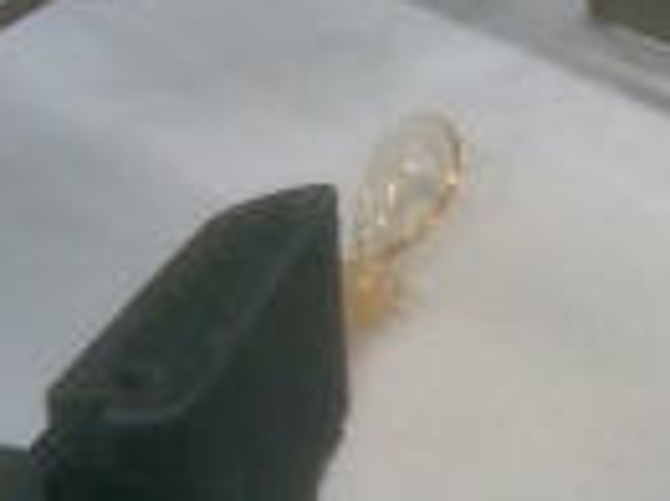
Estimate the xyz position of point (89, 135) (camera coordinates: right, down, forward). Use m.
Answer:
(-0.076, -0.037, 0.379)

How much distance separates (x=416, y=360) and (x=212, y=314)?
0.188 meters

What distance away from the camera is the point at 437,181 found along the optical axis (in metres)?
0.307

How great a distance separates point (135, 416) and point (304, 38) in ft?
1.078

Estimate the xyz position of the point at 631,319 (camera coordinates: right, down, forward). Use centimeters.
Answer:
(6.8, 1.6, 25.0)

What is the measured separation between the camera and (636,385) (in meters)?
0.236

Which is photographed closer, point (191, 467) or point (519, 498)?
point (191, 467)

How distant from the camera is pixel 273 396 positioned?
0.081 metres

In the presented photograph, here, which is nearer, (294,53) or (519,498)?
(519,498)

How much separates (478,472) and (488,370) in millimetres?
28

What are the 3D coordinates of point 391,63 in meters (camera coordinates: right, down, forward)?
(0.019, -0.060, 0.358)

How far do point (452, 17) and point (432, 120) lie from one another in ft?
0.189

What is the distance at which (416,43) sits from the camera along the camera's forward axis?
0.364 metres

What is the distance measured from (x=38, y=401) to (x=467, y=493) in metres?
0.116

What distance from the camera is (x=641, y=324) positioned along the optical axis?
24.7cm

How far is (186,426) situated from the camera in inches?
2.69

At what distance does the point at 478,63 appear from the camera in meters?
0.344

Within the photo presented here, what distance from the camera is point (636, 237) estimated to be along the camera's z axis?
268 millimetres

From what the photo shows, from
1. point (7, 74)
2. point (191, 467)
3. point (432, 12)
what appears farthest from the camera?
point (7, 74)

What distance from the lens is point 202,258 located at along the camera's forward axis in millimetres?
86

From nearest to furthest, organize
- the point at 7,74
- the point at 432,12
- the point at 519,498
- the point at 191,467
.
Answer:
the point at 191,467
the point at 519,498
the point at 432,12
the point at 7,74

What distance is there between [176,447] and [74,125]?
332mm

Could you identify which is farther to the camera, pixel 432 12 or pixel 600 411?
pixel 432 12
